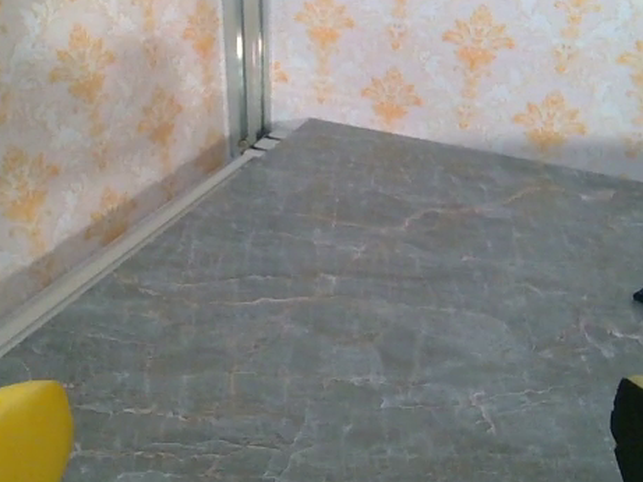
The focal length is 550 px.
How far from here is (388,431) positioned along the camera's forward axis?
24.6cm

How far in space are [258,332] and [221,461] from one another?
7.7 centimetres

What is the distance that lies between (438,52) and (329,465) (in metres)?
0.372

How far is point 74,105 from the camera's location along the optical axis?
0.373 m

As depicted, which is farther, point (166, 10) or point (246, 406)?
point (166, 10)

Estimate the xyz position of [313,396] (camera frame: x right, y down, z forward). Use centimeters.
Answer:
(-0.4, 7.2, 26.1)

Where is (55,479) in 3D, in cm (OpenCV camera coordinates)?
(-4.5, 4.0, 9.5)

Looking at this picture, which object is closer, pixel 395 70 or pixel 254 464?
pixel 254 464

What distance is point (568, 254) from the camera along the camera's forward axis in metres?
0.364

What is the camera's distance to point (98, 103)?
1.282 feet

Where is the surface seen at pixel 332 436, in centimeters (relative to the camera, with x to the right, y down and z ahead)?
(0.5, 8.5, 24.3)

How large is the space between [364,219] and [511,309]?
0.124 metres

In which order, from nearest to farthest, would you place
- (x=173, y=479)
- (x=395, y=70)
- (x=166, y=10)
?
(x=173, y=479)
(x=166, y=10)
(x=395, y=70)

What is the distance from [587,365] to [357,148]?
0.284m

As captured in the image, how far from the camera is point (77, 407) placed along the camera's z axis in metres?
0.253

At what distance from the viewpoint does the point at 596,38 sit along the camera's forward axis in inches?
16.63

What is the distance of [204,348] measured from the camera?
28.5 centimetres

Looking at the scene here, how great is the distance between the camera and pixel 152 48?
42.6 centimetres

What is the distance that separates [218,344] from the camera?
0.943 ft

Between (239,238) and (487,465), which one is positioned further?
(239,238)

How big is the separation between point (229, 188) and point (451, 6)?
0.244 m

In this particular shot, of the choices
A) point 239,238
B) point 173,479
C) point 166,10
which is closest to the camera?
point 173,479

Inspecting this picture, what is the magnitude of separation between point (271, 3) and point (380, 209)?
0.821 feet
